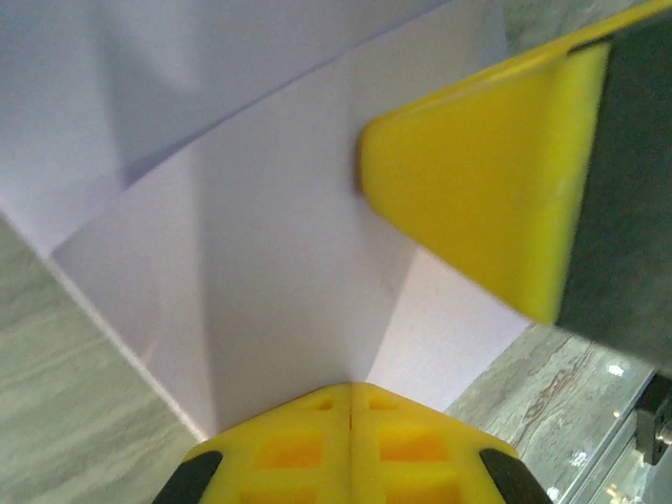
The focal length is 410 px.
how far is it the point at column 216, row 104 to the point at column 411, row 175
Give it in inches. Digits only.
Answer: 1.2
Is the distance from the camera to the point at column 337, row 297 greater than the distance to the point at column 216, row 104? Answer yes or no.
Answer: Yes.
Looking at this photo, what's the depth of the point at column 424, row 139 in inches? Digits only.
Answer: 2.4
What's the depth of the point at column 411, row 175 in this frame in inches? Digits only.
Answer: 2.6
